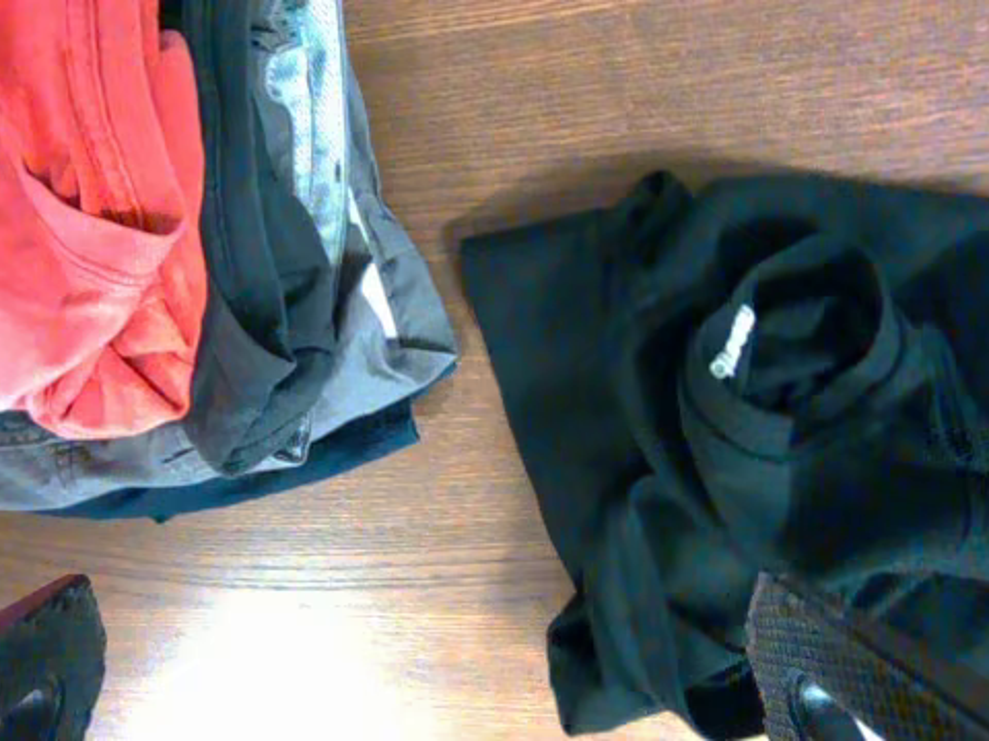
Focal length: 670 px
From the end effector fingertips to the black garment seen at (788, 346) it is 24 centimetres.
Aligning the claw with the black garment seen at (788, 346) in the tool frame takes 15 centimetres to the right and 4 centimetres down.
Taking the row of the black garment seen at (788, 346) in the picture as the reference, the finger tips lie below it.
